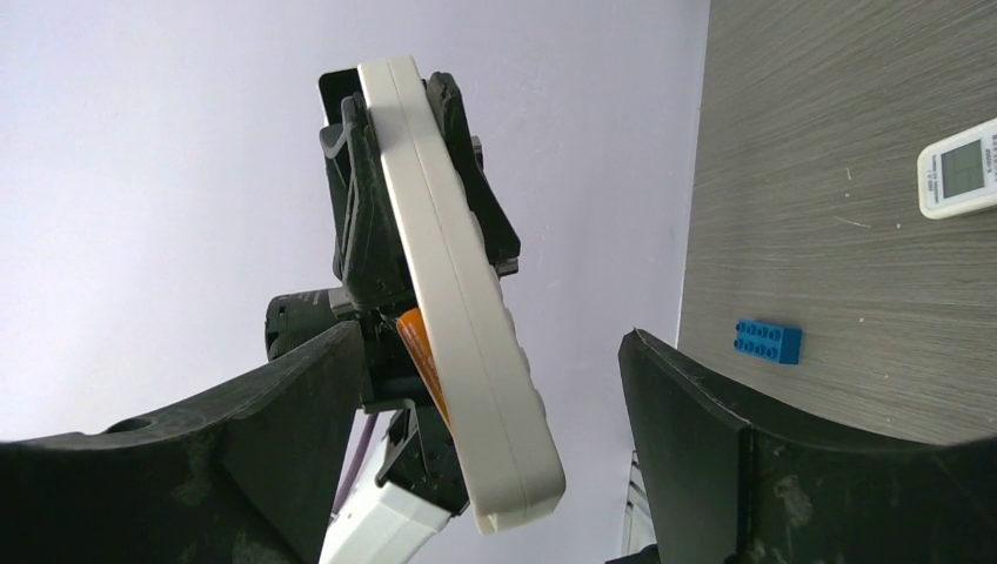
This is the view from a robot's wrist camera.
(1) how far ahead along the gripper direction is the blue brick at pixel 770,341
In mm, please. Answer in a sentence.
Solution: The approach depth from the fingertips to the blue brick at pixel 770,341 is about 165 millimeters.
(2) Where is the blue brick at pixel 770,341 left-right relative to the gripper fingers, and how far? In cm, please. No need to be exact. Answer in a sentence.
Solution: Seen from the wrist camera, the blue brick at pixel 770,341 is offset from the fingertips by 24 centimeters right.
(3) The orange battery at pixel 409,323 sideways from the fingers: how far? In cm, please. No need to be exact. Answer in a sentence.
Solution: The left-right offset of the orange battery at pixel 409,323 with respect to the end effector is 2 centimeters left.
